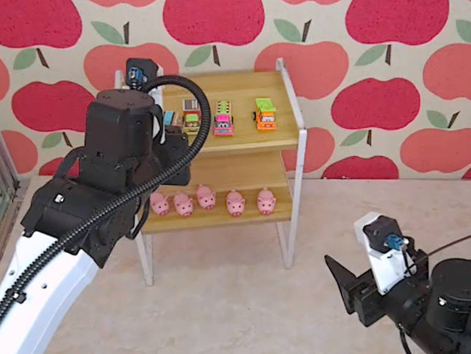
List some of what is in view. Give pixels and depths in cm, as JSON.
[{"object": "green orange toy truck", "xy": [264, 116], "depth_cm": 83.4}]
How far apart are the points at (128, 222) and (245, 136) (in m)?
0.38
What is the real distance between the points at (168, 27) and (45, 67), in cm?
26.0
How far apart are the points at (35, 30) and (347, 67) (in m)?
0.60
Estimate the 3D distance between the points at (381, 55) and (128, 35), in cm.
49.2
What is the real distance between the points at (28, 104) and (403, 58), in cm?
76.5
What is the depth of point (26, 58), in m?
1.03
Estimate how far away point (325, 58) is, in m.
1.04
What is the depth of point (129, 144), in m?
0.51
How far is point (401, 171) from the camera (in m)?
1.27
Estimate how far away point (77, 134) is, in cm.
115.9
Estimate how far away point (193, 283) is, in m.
1.06
